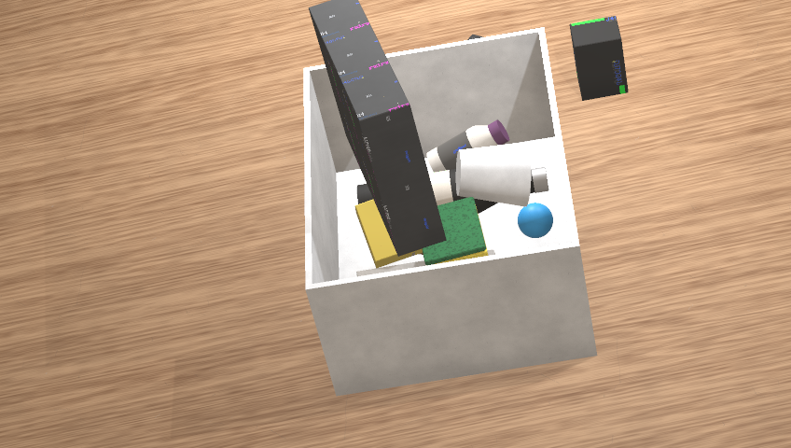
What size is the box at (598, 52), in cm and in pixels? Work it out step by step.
True size ≈ 10.1 cm
Edge pixels: (593, 20), (605, 96)
Size in the image = √((605 − 593)² + (96 − 20)²) = 77 px
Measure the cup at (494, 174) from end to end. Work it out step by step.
True size ≈ 8.5 cm
Edge pixels: (456, 174), (531, 174)
Size in the image = 531 − 456 = 75 px
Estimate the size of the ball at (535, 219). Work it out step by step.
True size ≈ 4.1 cm
Edge pixels: (535, 203), (535, 237)
Size in the image = 237 − 203 = 34 px
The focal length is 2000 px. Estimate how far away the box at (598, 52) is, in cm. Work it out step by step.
Distance = focal length × true size ÷ size in the image = 2000 × 10.1 ÷ 77 = 262.3 cm
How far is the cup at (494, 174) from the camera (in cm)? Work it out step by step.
Distance = focal length × true size ÷ size in the image = 2000 × 8.5 ÷ 75 = 226.7 cm
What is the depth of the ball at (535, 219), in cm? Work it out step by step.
Distance = focal length × true size ÷ size in the image = 2000 × 4.1 ÷ 34 = 241.2 cm
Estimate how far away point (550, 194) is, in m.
2.463
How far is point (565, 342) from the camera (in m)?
2.234
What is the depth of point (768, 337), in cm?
222.4
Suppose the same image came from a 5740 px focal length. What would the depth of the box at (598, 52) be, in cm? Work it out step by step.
Distance = focal length × true size ÷ size in the image = 5740 × 10.1 ÷ 77 = 752.9 cm
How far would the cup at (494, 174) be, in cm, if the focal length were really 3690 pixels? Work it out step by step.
Distance = focal length × true size ÷ size in the image = 3690 × 8.5 ÷ 75 = 418.2 cm
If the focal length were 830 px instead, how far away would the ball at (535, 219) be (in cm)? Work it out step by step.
Distance = focal length × true size ÷ size in the image = 830 × 4.1 ÷ 34 = 100.1 cm
